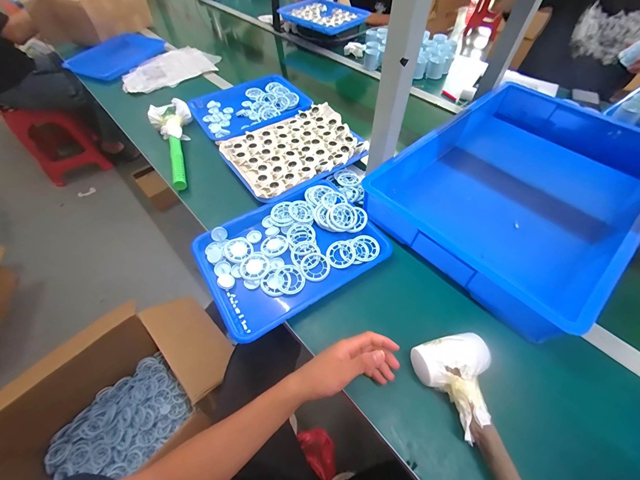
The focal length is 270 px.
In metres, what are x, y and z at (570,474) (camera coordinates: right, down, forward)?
(0.378, 0.353, 0.413)

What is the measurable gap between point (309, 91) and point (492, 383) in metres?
1.60

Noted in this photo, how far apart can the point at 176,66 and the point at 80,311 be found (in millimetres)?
1241

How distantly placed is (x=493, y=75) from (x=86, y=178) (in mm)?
2347

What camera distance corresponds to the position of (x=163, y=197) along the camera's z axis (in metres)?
1.60

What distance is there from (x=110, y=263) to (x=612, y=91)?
7.649 feet

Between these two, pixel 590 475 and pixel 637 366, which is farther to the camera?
pixel 637 366

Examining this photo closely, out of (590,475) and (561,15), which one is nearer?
(590,475)

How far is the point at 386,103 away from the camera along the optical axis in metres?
0.48

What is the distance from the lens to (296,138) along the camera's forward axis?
2.417ft

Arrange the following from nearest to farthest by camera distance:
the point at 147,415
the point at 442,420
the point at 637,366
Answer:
the point at 442,420 < the point at 637,366 < the point at 147,415

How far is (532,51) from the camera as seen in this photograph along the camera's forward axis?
41.17 inches

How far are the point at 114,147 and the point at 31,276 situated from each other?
95.2cm

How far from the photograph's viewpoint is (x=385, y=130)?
522mm

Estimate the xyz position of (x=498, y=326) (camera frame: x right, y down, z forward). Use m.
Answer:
(0.384, 0.185, 0.589)

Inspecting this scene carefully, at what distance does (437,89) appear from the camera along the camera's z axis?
3.349 ft

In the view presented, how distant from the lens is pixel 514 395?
0.52 meters

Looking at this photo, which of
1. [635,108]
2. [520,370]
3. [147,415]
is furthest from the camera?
[147,415]

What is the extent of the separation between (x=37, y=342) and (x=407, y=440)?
1704mm

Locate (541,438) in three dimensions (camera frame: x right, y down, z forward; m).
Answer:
(0.375, 0.334, 0.462)

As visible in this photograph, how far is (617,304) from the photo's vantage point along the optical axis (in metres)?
1.33

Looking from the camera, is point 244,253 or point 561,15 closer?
point 244,253

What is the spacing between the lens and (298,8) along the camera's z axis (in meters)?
1.22
